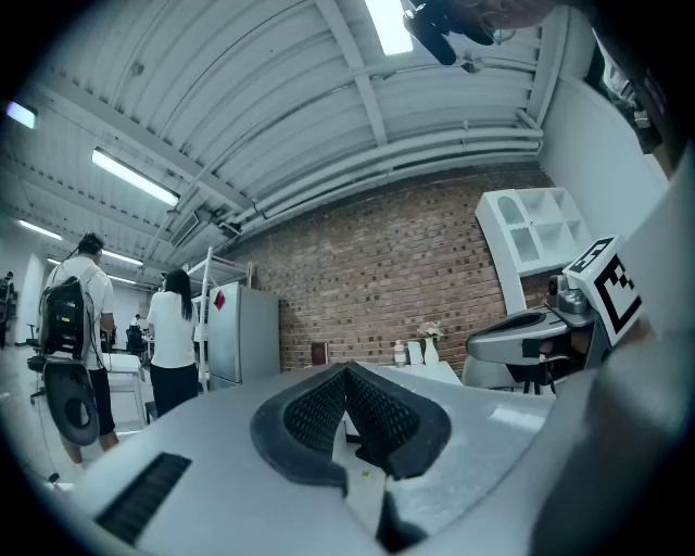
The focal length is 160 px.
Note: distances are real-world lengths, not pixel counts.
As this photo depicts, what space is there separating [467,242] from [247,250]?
9.495ft

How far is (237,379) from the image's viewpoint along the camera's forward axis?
108.6 cm

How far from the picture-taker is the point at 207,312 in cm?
150.7

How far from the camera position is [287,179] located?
6.304 ft

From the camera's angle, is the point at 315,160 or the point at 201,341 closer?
the point at 201,341

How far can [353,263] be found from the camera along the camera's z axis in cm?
160.8

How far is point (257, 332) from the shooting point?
4.645 ft

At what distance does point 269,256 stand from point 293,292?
706 mm

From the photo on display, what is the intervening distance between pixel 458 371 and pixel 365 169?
201.1 centimetres

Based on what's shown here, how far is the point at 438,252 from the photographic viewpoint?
1.324 metres

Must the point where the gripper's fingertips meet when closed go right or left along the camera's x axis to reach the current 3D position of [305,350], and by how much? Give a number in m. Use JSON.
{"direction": "left", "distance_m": 0.431}

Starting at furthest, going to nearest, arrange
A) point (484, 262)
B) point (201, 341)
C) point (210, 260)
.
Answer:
1. point (210, 260)
2. point (201, 341)
3. point (484, 262)

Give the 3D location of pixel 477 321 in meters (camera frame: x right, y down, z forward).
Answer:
(1.036, 0.346, 1.084)

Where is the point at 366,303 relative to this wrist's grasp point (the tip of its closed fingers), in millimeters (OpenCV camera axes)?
(169, 173, 1355)

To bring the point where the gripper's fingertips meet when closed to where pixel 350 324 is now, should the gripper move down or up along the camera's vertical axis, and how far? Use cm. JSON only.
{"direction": "down", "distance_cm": 36.7}

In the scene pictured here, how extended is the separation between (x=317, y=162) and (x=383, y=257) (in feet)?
4.652

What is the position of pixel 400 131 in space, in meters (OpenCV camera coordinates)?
(0.575, -1.587, 1.378)

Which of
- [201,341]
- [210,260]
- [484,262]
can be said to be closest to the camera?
[484,262]

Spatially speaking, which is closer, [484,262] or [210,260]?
[484,262]

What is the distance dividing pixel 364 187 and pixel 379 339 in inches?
64.71

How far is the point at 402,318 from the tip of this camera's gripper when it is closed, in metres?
1.324

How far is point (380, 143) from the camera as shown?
135.3 centimetres

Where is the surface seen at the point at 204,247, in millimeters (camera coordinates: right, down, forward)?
(-2717, -605, 2540)

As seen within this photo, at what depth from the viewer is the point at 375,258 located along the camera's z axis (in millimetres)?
1531

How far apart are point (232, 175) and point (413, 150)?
2181mm

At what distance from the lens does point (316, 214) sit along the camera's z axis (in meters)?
1.960

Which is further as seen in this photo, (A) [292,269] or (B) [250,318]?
(A) [292,269]
